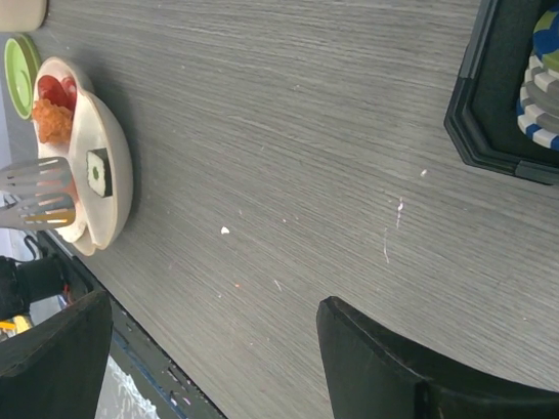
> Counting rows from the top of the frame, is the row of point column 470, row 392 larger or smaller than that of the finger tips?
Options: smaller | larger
larger
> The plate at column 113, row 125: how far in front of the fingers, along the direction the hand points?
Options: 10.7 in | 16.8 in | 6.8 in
10.7 in
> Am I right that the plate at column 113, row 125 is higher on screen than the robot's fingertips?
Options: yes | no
yes
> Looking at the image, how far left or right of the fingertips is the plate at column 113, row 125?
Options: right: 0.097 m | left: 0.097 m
left: 0.097 m
